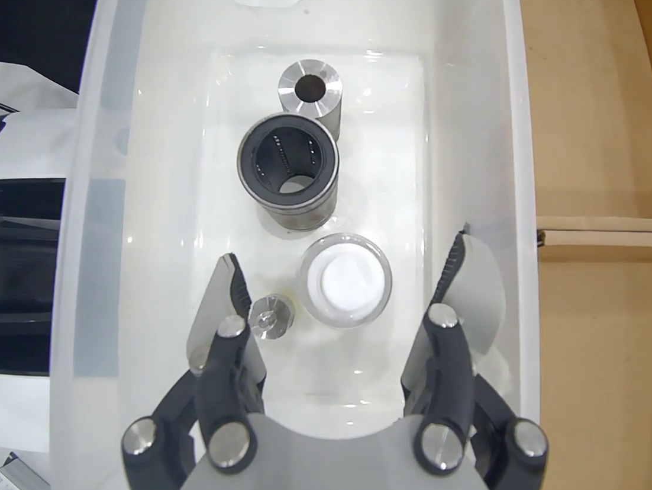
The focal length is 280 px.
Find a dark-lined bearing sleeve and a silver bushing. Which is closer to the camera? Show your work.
Dark-lined bearing sleeve: at (288, 171), depth ≈ 19.8 cm
Silver bushing: at (310, 95), depth ≈ 17.0 cm
Compare the depths: 17.0 < 19.8
Answer: silver bushing
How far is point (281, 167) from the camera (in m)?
0.19
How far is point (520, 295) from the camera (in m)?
0.12
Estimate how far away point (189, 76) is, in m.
0.20
